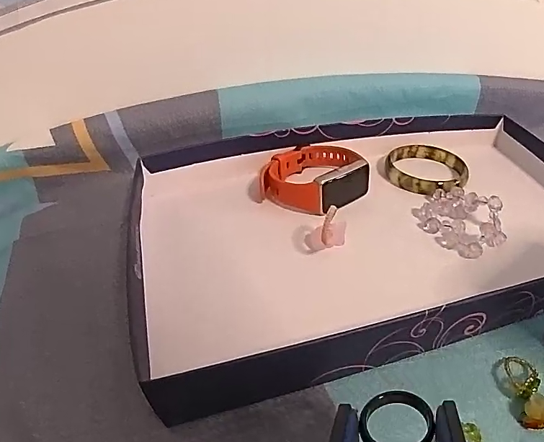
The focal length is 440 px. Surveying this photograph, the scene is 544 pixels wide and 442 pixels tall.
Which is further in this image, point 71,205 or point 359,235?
point 71,205

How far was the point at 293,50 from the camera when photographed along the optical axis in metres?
0.366

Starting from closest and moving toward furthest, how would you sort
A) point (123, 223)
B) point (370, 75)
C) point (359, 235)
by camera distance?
point (359, 235) → point (123, 223) → point (370, 75)

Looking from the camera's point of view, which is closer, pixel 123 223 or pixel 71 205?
pixel 123 223

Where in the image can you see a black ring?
[395,414]

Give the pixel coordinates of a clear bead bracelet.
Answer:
[462, 223]

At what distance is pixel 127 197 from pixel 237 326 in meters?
0.159

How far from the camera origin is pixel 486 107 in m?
0.411

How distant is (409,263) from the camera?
0.764 ft

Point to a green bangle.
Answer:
(426, 169)

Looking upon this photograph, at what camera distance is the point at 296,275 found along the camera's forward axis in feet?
0.757

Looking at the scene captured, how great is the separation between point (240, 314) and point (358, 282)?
0.063m

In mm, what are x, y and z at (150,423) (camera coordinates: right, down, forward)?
(-55, 80, 168)

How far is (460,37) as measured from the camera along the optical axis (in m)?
0.387

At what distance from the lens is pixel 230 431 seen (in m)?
0.163

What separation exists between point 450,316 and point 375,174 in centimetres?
15.8

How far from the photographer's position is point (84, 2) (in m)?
0.302

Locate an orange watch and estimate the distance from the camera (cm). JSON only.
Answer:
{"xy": [315, 183], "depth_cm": 26.0}

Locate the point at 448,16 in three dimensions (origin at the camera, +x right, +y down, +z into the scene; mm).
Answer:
(154, -206, 374)

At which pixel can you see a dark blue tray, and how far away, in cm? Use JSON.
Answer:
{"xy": [390, 338], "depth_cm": 16.9}

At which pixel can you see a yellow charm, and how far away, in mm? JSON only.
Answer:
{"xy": [542, 410], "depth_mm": 142}

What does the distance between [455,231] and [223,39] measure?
24.1cm

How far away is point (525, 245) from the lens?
0.241m
